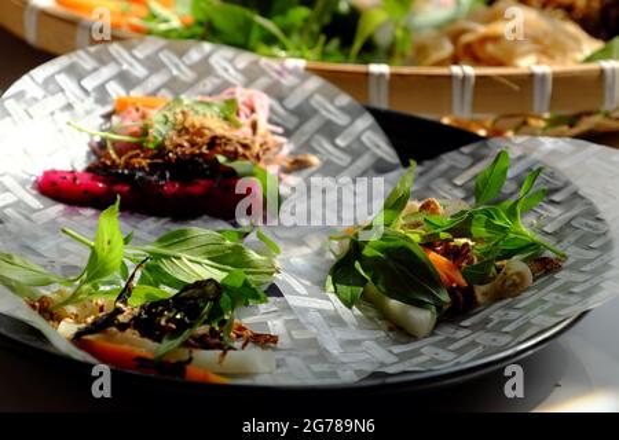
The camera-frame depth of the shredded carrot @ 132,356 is 78.5 centimetres.
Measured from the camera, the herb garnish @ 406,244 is 85.5 centimetres away.
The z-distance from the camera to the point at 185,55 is 109.1 centimetres.
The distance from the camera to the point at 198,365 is 78.9 centimetres.
